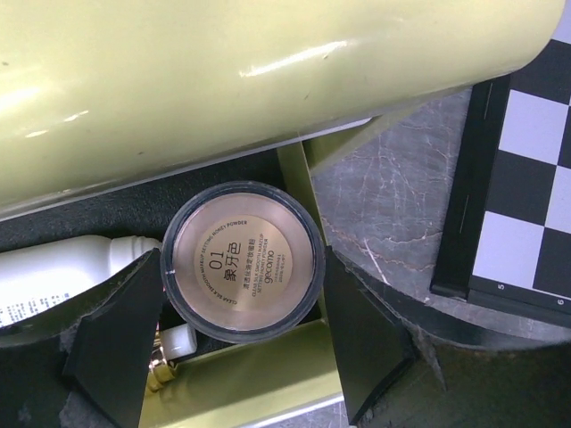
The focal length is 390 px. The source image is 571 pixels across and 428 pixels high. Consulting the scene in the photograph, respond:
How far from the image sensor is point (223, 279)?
13.3 centimetres

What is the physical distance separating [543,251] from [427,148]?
0.286 feet

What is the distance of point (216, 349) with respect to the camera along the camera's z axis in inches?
8.41

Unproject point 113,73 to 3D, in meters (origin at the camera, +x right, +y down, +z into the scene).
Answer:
(-0.026, -0.021, 0.056)

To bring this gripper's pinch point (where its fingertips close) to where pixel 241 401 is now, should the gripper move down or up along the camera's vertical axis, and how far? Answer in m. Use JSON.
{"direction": "down", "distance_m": 0.064}

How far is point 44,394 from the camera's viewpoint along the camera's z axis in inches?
2.24

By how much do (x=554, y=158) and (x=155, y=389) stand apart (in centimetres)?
24.8

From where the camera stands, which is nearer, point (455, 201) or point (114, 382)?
point (114, 382)

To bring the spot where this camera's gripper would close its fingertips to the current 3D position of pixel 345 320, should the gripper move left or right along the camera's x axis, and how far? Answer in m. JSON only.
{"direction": "right", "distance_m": 0.034}

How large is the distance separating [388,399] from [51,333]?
69mm

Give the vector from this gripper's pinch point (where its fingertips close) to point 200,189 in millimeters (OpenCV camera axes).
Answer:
(-31, -31, 64)

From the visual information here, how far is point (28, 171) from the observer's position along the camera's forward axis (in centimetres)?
6.0

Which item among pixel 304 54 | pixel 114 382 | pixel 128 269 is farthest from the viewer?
pixel 128 269

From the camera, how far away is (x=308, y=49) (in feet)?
0.204

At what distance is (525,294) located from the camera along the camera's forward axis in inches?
8.83

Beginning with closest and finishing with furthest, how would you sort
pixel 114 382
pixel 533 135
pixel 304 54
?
1. pixel 304 54
2. pixel 114 382
3. pixel 533 135

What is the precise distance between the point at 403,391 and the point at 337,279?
53mm

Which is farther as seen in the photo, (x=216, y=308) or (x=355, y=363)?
(x=216, y=308)

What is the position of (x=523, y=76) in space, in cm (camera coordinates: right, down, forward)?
(13.4, -7.9, 23.3)

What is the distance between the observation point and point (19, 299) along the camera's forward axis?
0.157 meters

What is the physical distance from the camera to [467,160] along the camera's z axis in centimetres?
25.1

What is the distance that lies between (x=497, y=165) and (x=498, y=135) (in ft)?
0.058

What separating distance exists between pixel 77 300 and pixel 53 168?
0.138 feet

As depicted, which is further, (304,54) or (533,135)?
(533,135)

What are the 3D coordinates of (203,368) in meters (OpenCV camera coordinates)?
(-0.043, 0.080, 0.196)

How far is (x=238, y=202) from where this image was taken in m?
0.134

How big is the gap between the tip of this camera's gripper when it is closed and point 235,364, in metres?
0.076
